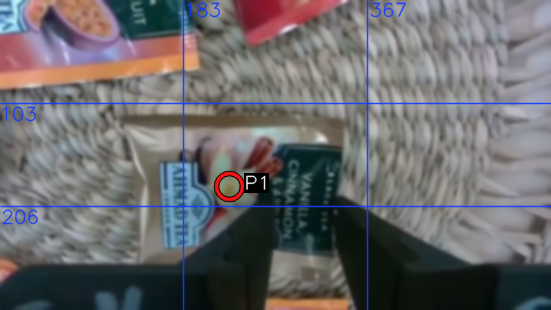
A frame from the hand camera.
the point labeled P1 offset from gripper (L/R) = 2.7 centimetres left
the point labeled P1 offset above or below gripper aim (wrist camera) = 1.2 centimetres up
